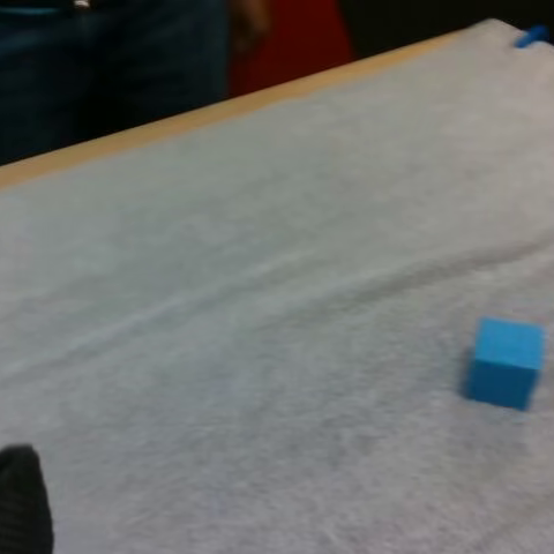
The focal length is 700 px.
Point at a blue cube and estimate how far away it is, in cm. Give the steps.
Position in the image: (506, 366)
Endpoints: (498, 404), (515, 323)
Size in the image = √((515 - 498)² + (404 - 323)²) = 83 px
Actual size ≈ 5.0 cm
Depth = focal length × actual size / size in the image = 700 × 5.0 / 83 = 42.2 cm
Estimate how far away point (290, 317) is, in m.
0.490
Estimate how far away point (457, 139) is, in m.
0.616
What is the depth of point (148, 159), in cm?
65.6
